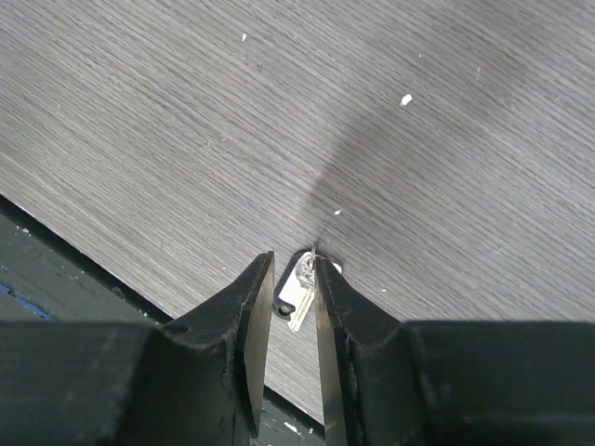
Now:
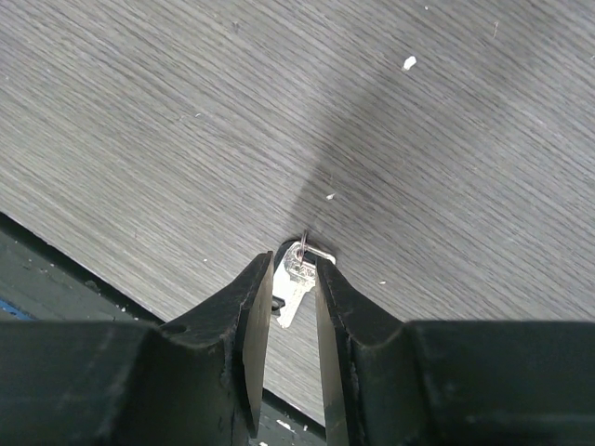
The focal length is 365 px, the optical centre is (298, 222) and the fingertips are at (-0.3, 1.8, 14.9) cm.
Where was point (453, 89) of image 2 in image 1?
[443, 122]
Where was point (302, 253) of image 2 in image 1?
[312, 262]
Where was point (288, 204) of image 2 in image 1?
[300, 219]
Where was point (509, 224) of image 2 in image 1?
[494, 238]
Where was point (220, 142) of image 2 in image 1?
[242, 164]
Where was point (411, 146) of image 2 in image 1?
[408, 169]
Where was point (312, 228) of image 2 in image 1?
[321, 240]
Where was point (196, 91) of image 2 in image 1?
[223, 120]
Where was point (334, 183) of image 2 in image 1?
[341, 200]
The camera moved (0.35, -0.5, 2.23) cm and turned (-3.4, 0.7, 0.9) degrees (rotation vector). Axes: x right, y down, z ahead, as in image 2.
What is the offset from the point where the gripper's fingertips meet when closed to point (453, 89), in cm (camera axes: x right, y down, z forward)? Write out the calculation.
Match in image 1: (443, 122)
Lens distortion: small
Without the rotation = (443, 122) rotated by (3.4, -0.7, -0.9) degrees = (439, 97)
Disparity in x = 439 - 453 = -14 px
Pixels from centre = 439 - 298 = 141 px
Depth = (focal length * move right - pixels from centre * move ahead) / disparity = (365 * 0.35 - 141 * 2.23) / (-14) = (127.75 - 314.43) / (-14) = -186.68 / (-14) = 13.3 cm
Right of the camera = (x - centre x) * depth / focal length = (453 - 298) * 13.3 / 365 = 5.6 cm
Down from the camera = (y - centre y) * depth / focal length = (89 - 222) * 13.3 / 365 = -4.8 cm
From the fingertips = (right, down, depth) - fingertips = (5.6, -4.8, 13.3) - (-0.3, 1.8, 14.9) = (5.9, -6.6, -1.6) cm
If I closed now, would that point be between the fingertips? no
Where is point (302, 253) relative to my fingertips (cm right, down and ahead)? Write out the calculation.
Match in image 1: (312, 262)
Lens distortion: small
Without the rotation = (312, 262) rotated by (3.4, -0.7, -0.9) degrees = (308, 240)
Disparity in y = 240 - 253 = -13 px
Pixels from centre = 240 - 222 = 18 px
Depth = (focal length * move down - pixels from centre * move ahead) / disparity = (365 * (-0.5) - 18 * 2.23) / (-13) = (-182.5 - 40.14) / (-13) = -222.64 / (-13) = 17.1 cm
Right of the camera = (x - centre x) * depth / focal length = (302 - 298) * 17.1 / 365 = 0.2 cm
Down from the camera = (y - centre y) * depth / focal length = (253 - 222) * 17.1 / 365 = 1.5 cm
From the fingertips = (right, down, depth) - fingertips = (0.2, 1.5, 17.1) - (-0.3, 1.8, 14.9) = (0.5, -0.3, 2.2) cm
If I closed now, would that point be between the fingertips? no
